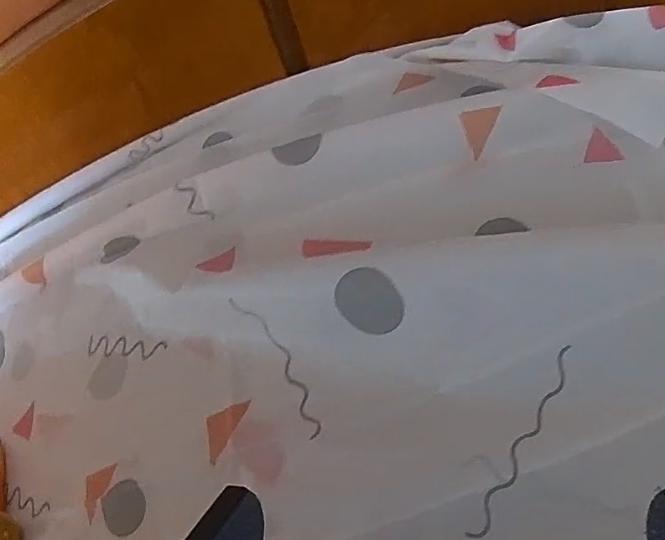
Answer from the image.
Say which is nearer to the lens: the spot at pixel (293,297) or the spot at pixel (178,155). The spot at pixel (293,297).
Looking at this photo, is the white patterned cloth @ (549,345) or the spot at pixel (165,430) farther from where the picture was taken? The spot at pixel (165,430).
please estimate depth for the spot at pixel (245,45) 37.2 centimeters.
